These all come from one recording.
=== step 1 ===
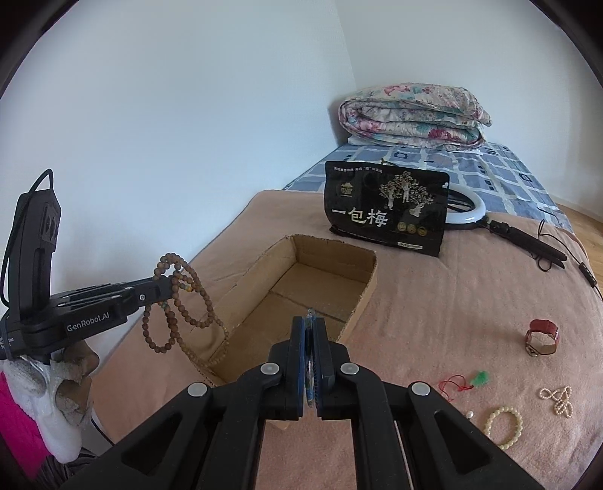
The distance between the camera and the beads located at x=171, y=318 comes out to 179 millimetres.
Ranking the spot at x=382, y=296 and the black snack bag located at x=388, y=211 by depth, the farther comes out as the black snack bag located at x=388, y=211.
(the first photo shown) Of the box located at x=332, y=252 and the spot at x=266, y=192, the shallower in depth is the box located at x=332, y=252.
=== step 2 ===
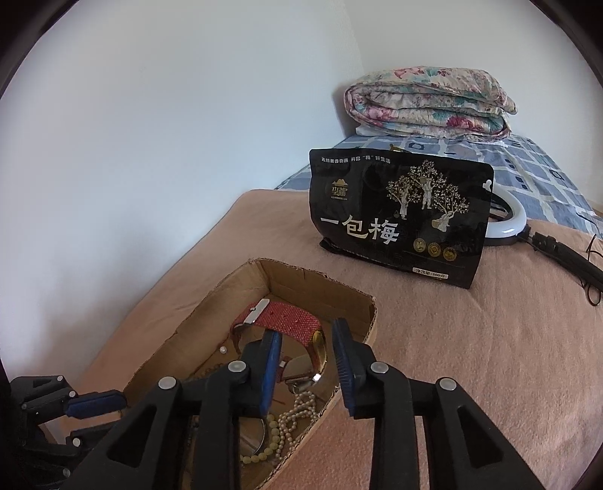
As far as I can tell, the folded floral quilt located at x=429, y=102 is 655 millimetres from the camera.
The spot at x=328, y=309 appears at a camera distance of 247 millimetres.
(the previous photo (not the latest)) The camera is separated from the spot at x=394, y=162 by 789 millimetres.
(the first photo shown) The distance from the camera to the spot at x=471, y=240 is 378 millimetres.
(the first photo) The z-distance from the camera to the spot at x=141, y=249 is 416 millimetres.
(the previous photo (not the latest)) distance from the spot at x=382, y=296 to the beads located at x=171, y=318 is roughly 285 millimetres
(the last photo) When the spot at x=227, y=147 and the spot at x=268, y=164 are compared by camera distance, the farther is the spot at x=268, y=164.
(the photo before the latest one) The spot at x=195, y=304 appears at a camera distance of 405 millimetres.
